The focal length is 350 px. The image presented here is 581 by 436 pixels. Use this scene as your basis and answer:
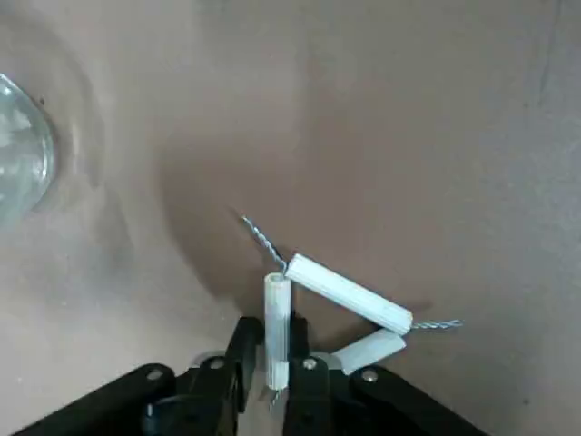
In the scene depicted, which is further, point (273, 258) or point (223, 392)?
point (273, 258)

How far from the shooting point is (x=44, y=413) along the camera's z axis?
185 millimetres

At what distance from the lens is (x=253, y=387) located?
6.85 inches

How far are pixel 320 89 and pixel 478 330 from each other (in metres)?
0.126

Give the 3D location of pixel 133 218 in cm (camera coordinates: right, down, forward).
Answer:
(-6.5, -0.2, 14.5)

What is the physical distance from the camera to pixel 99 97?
129 millimetres

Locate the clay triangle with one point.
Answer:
(349,292)

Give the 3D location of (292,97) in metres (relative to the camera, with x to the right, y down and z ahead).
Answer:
(0.000, -0.045, 0.127)

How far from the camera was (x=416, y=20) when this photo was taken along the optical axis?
0.384 ft

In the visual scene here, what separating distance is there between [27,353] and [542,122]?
0.810 ft

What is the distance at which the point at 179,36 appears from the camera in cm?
12.1

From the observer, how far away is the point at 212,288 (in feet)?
0.509

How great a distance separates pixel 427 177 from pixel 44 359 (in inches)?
7.76

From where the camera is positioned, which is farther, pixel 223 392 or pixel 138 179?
pixel 138 179

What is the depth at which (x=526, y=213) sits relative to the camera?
5.46 inches

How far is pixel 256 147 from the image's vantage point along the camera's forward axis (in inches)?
5.26

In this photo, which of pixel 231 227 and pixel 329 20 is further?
pixel 231 227

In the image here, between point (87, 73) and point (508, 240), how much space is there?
0.174 m
